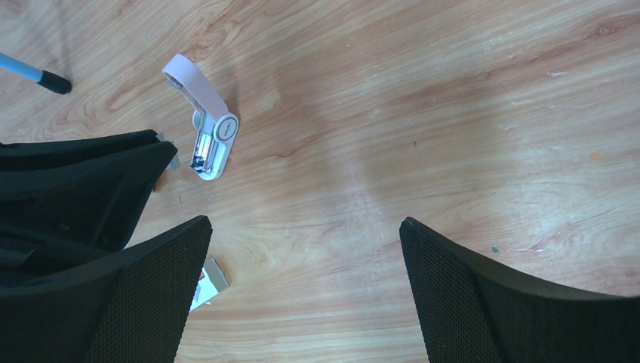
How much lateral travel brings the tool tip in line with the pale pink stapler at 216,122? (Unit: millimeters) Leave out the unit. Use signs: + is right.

-72

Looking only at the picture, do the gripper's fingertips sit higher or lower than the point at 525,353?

higher

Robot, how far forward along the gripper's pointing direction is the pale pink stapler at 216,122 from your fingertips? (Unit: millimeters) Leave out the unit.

115

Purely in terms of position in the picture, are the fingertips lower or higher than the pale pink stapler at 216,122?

lower

